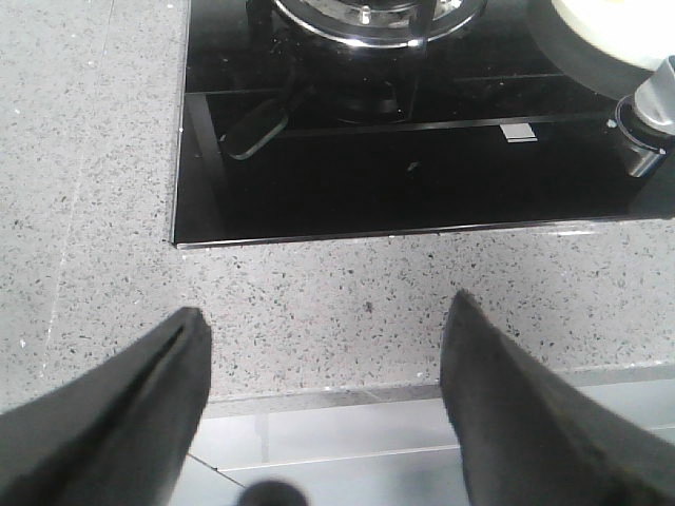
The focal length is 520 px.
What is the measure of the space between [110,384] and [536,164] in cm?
30.5

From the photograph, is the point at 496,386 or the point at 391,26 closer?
the point at 496,386

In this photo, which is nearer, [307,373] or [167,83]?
[307,373]

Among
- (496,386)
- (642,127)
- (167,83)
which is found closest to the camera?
(496,386)

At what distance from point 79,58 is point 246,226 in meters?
0.190

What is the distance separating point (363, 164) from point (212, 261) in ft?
0.363

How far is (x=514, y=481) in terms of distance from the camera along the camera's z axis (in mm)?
84

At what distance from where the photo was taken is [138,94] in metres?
0.357

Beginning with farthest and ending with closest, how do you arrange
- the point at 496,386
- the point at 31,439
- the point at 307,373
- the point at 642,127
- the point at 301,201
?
1. the point at 642,127
2. the point at 301,201
3. the point at 307,373
4. the point at 496,386
5. the point at 31,439

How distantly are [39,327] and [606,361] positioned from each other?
0.298 metres

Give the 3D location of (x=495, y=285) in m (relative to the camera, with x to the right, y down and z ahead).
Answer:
(0.089, 0.031, 0.293)

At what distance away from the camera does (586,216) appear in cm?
31.2

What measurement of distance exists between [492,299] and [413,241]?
0.054 meters

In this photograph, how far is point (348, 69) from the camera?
368 millimetres

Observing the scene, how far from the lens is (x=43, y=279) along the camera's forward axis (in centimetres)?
28.7

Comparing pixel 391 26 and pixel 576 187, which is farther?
pixel 391 26

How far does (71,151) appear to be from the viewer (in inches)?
13.04

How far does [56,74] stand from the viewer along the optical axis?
0.364m

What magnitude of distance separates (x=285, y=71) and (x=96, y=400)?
1.062ft

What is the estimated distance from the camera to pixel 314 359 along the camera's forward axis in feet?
0.882

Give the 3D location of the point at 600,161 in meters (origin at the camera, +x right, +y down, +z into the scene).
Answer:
(0.167, -0.043, 0.332)

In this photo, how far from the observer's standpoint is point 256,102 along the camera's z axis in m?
0.352

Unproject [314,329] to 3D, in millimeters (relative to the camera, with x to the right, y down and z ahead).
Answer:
(-13, 54, 277)
